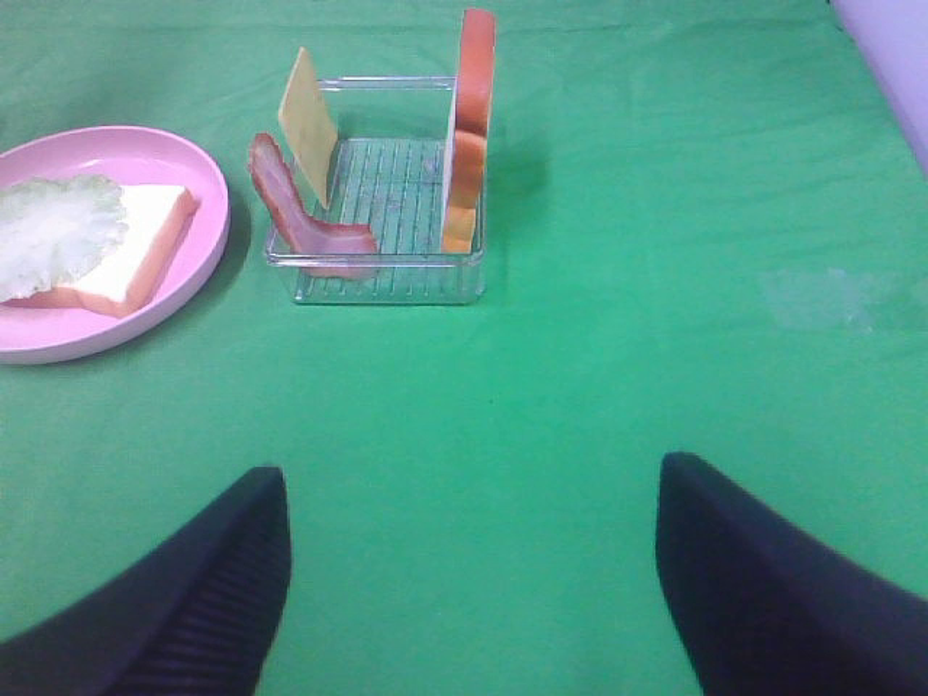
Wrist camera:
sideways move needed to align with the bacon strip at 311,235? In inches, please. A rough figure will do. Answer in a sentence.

The lateral offset of the bacon strip at 311,235 from the gripper fingertips is 4 in left.

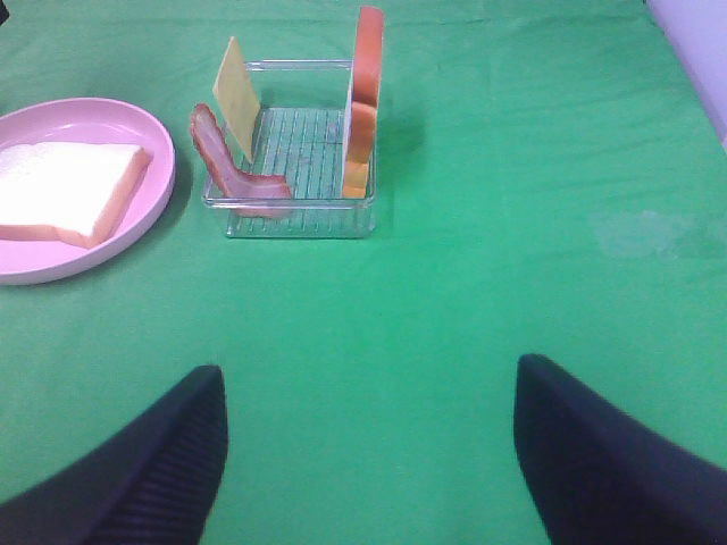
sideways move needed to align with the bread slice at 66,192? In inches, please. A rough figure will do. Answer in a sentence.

The lateral offset of the bread slice at 66,192 from the gripper fingertips is 9 in left.

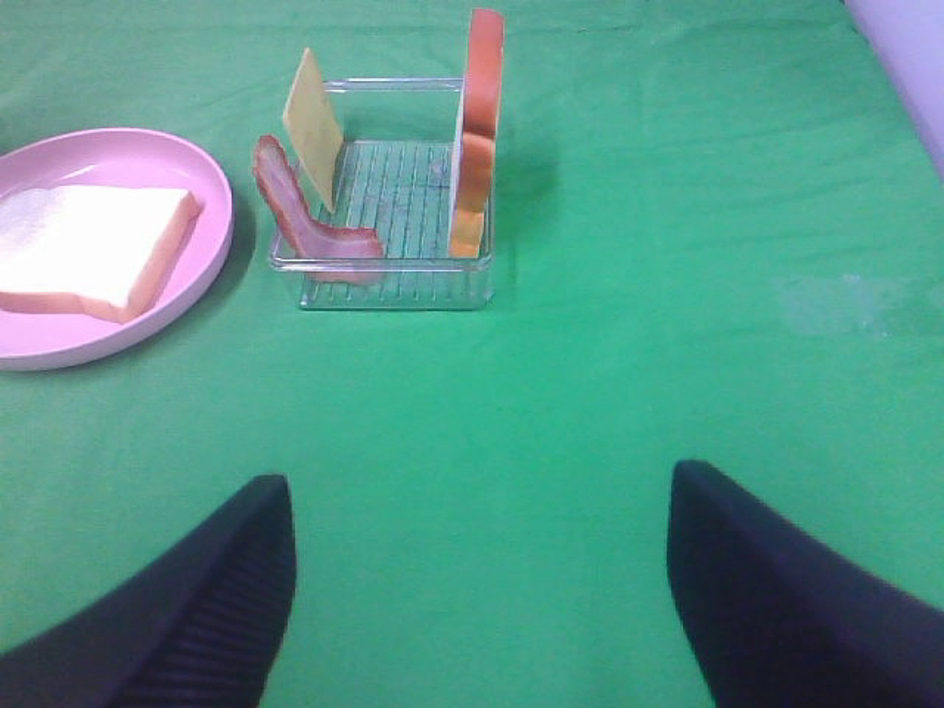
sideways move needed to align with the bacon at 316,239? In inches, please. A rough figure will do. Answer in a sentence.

The lateral offset of the bacon at 316,239 from the gripper fingertips is 4 in left.

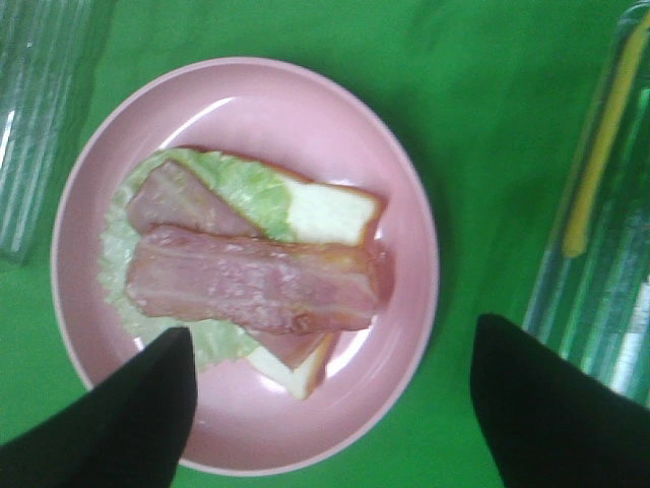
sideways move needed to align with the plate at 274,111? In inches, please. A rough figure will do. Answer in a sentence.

The lateral offset of the plate at 274,111 from the gripper fingertips is 1 in left.

